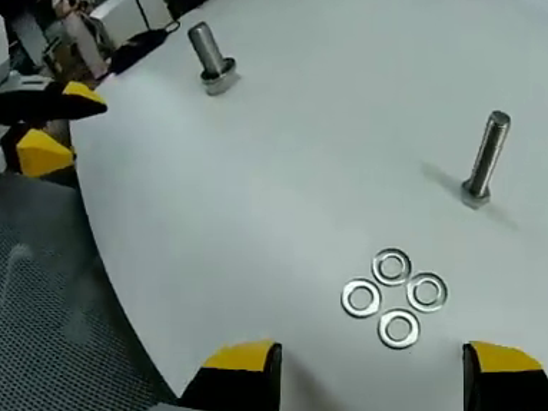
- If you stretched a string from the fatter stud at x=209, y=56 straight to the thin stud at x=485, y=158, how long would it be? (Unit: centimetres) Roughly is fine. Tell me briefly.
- ~23 cm
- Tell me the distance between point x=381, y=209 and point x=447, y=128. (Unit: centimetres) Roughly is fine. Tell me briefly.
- About 7 cm, straight-line.
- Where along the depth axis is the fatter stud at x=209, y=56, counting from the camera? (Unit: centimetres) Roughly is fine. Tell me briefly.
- 24 cm, roughly.
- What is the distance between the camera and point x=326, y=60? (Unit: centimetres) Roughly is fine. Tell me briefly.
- I'd estimate 24 cm.
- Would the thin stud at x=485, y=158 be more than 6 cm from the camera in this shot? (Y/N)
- Y
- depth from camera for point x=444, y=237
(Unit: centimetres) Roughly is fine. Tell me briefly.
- It's about 13 cm away.
